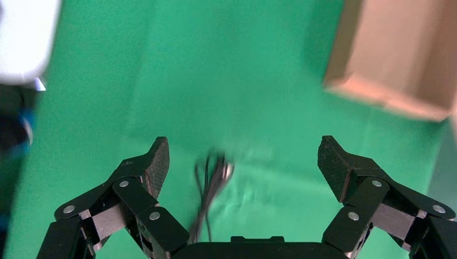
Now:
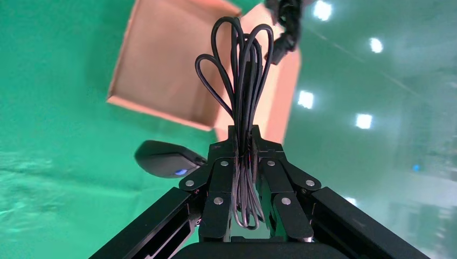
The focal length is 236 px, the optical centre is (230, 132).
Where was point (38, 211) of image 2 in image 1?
[261, 205]
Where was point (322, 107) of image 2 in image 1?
out of view
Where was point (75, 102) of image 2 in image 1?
[293, 90]
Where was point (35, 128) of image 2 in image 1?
[261, 119]
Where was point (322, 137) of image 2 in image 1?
out of view
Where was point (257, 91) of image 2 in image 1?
moved
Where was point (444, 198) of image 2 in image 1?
out of view
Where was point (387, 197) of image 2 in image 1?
out of view
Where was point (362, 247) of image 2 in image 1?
on the gripper
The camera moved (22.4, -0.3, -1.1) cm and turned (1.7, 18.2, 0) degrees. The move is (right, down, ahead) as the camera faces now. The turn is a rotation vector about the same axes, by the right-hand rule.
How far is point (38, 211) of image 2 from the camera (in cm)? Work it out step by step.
In image 1: (261, 205)
Lens distortion: small
Without the rotation = (261, 205) rotated by (-1.7, -18.2, 0) degrees = (185, 214)
Shift in x = 185 − 38 = 147 px
Pixels from centre = 185 − 230 = -45 px
Depth = (focal length × move right − pixels from centre × move ahead) / shift = (236 × 22.4 − (-45) × (-1.1)) / 147 = (5286.4 − 49.5) / 147 = 5236.9 / 147 = 35.6 cm
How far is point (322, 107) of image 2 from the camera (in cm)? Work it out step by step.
In image 1: out of view, so can't triangulate
Estimated depth ≈ 67.6 cm
